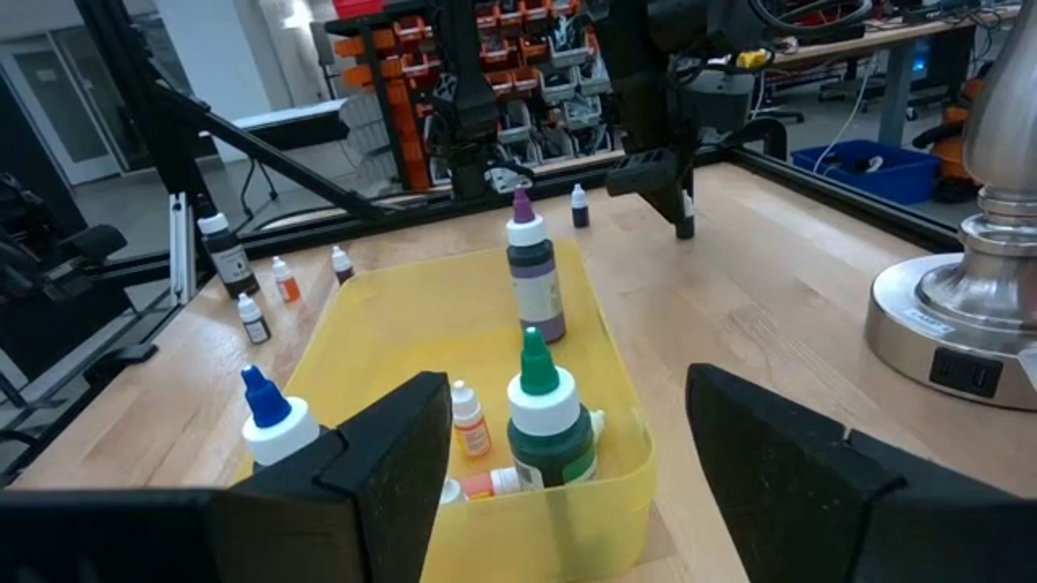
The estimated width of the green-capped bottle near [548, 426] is 27 mm.
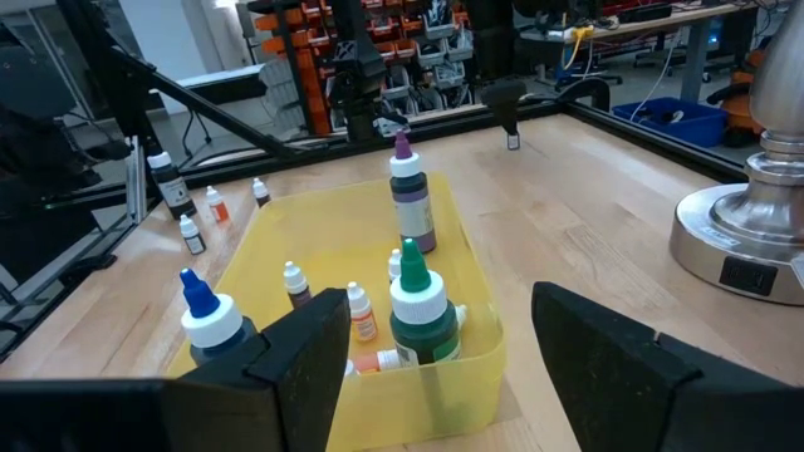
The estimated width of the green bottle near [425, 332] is 26 mm.
